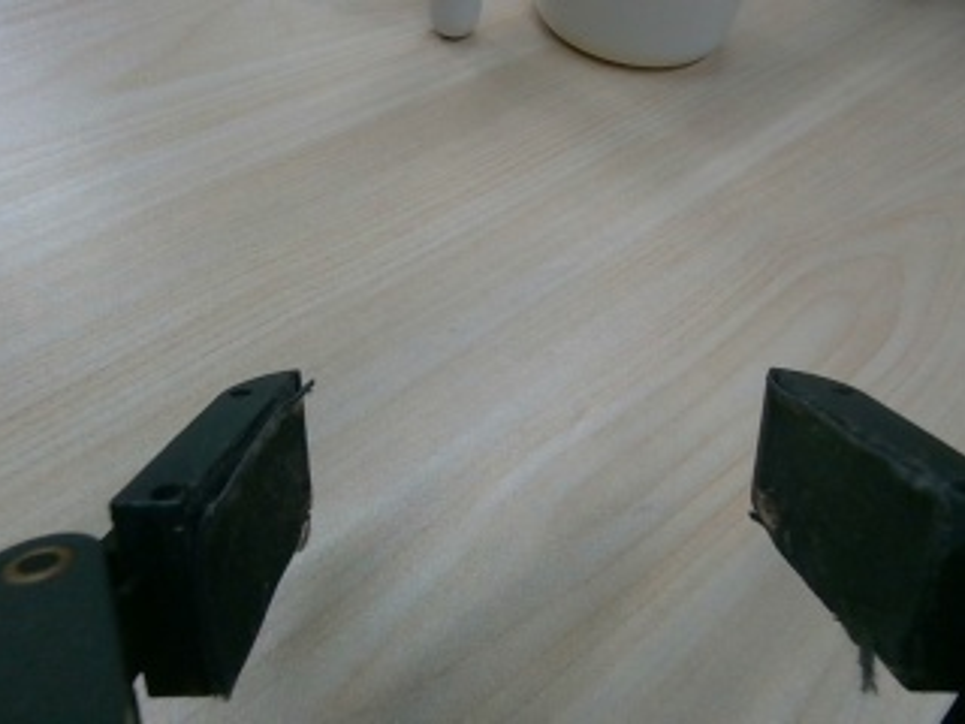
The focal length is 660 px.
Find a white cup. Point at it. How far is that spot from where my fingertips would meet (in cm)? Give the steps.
Where the fingertips would meet: at (538, 405), depth ~ 11.4 cm
White cup: at (652, 34), depth ~ 20.8 cm
Ahead = object depth - fingertip depth = 20.8 - 11.4 = 9.4 cm
Right of the fingertips ~ 4.5 cm
Down from the fingertips ~ -11.2 cm
Total distance = sqrt(ahead**2 + right**2 + down**2) = sqrt(9.4**2 + 4.5**2 + (-11.2)**2) = 15.3 cm
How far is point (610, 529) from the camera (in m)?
0.127
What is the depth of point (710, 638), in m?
0.117
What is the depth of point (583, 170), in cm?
18.7
